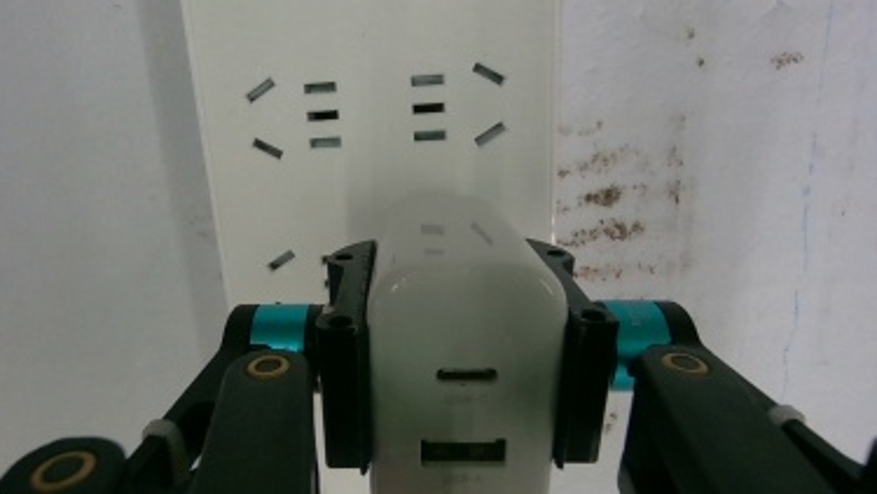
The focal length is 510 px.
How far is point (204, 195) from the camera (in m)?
0.157
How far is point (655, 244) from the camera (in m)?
0.155
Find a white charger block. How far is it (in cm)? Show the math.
Location: (466, 312)
Endpoints: (370, 365), (557, 365)
Apparent size = 557 - 370 = 187 px
Physical size ≈ 2.8 cm
Depth = focal length * physical size / apparent size = 510 * 2.8 / 187 = 7.6 cm
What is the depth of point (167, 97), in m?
0.150
